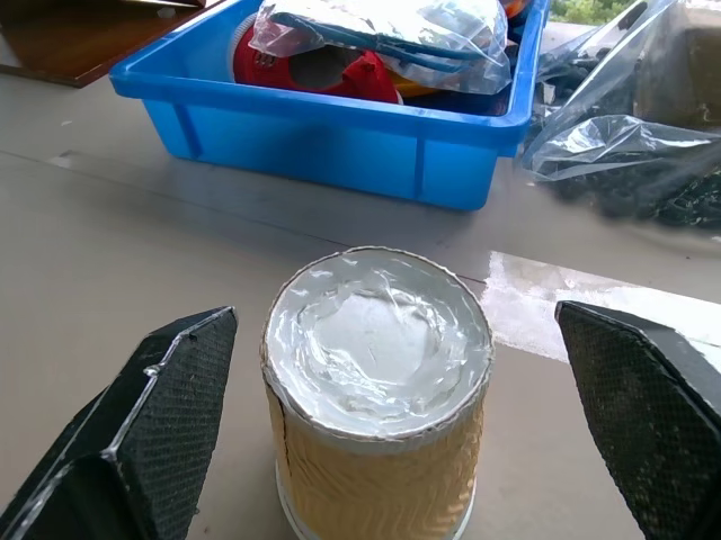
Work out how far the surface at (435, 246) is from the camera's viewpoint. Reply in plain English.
Looking through the camera, the surface at (435, 246) is about 0.239 m away.
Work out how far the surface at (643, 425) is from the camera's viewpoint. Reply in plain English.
Looking through the camera, the surface at (643, 425) is about 0.070 m away.
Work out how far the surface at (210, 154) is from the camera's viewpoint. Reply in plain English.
Looking through the camera, the surface at (210, 154) is about 0.285 m away.
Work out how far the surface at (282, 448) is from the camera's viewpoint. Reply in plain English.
Looking through the camera, the surface at (282, 448) is about 0.111 m away.
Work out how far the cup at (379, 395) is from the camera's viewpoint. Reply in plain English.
Looking through the camera, the cup at (379, 395) is about 0.094 m away.
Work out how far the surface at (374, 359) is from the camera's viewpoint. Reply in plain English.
Looking through the camera, the surface at (374, 359) is about 0.101 m away.
